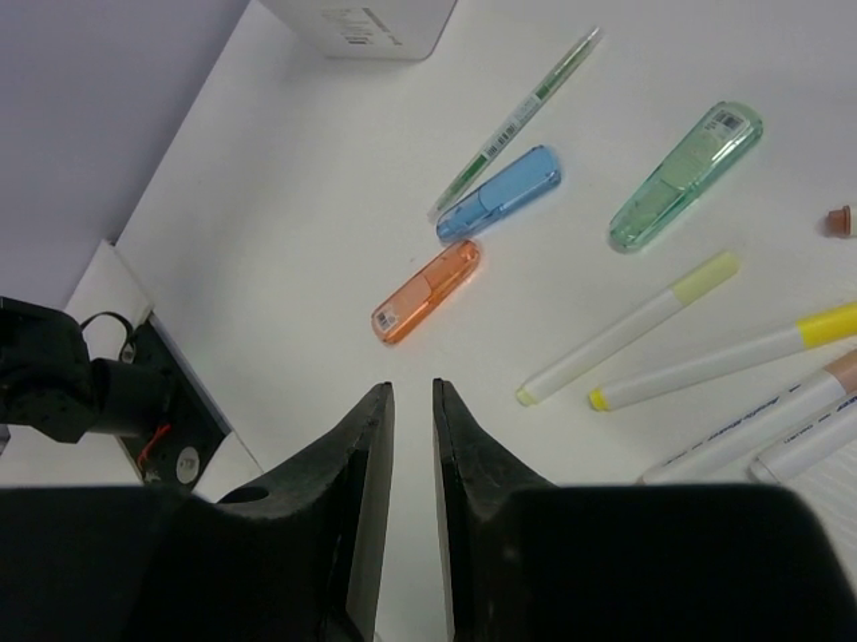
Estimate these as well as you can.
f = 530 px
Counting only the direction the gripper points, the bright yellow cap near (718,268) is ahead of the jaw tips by 9.5 cm.
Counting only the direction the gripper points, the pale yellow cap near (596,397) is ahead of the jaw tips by 5.6 cm.
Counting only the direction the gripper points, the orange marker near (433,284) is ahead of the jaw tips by 14.9 cm.
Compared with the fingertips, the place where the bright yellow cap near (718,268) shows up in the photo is higher.
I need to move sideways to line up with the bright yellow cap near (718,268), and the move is 13.9 cm to the right.
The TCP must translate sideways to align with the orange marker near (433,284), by 0.7 cm to the right.
